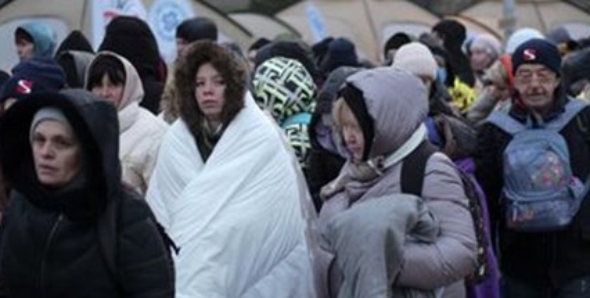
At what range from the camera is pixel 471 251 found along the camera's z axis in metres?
3.99

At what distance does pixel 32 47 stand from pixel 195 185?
3725mm

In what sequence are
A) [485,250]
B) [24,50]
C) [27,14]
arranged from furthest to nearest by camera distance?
[27,14] → [24,50] → [485,250]

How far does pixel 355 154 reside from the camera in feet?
13.8

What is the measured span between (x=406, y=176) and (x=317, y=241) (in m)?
0.48

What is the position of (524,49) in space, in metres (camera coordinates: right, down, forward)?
(1.14, -0.50, 5.15)

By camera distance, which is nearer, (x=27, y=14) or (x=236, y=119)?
(x=236, y=119)

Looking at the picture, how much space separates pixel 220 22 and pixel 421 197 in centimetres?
1452

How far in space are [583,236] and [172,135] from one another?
2.08 m

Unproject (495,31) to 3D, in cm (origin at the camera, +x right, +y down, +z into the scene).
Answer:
(461, -271, 2392)

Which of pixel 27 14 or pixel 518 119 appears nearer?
pixel 518 119

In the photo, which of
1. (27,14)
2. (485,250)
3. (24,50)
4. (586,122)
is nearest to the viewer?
(485,250)

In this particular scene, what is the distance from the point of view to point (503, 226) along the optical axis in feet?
17.3

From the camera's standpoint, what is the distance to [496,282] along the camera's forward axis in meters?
4.46

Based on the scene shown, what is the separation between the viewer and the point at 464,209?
4.08 metres

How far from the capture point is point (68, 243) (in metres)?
3.39

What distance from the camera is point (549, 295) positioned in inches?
208

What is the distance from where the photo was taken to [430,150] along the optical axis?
422 cm

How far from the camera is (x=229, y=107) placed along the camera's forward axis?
4.68 m

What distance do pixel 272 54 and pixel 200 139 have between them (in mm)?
2089

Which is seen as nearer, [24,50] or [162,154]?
[162,154]

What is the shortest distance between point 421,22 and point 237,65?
19.6 metres

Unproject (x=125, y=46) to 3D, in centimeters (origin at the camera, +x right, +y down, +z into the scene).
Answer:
(-108, -65, 662)
